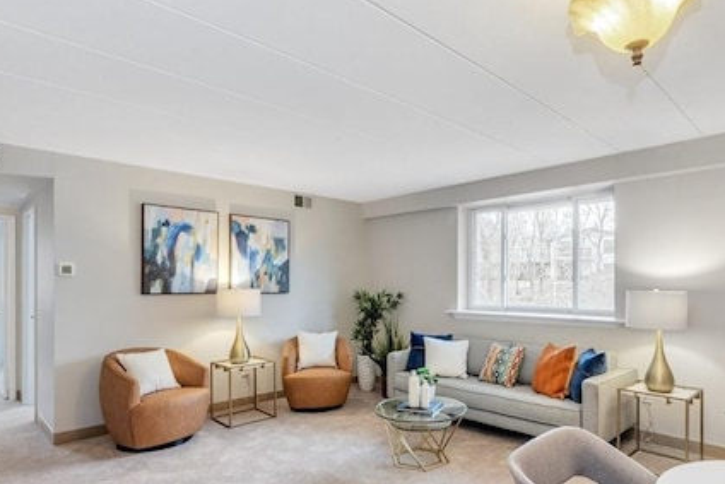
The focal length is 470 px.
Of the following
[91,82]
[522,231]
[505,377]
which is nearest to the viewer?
[91,82]

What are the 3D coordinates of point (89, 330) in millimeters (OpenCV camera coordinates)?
(-2338, 802, 4435)

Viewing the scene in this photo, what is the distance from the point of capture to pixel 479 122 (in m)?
3.17

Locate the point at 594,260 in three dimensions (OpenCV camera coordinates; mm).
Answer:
(2208, 181, 4182)

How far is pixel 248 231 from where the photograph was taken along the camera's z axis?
5407mm

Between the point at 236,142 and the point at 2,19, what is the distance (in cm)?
171

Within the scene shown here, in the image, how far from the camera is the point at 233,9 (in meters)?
2.01

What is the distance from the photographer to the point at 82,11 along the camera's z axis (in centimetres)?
210

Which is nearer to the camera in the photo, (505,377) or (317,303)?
(505,377)

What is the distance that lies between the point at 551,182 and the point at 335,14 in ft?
9.81

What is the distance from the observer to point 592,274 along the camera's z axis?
418 cm

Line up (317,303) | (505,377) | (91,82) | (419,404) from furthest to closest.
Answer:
1. (317,303)
2. (505,377)
3. (419,404)
4. (91,82)

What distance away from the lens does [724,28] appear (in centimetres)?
188

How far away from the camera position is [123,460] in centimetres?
376

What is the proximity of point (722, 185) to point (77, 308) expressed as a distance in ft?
17.7

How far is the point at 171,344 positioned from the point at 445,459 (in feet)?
9.61

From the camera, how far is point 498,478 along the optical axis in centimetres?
306

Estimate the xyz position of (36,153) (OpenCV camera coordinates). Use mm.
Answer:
(-2587, -693, 4284)

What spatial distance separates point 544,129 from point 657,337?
1823mm

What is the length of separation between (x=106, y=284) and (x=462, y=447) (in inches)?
136

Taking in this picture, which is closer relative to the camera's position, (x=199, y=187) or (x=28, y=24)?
(x=28, y=24)

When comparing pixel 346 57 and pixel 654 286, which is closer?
pixel 346 57

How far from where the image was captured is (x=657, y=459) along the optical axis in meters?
3.18
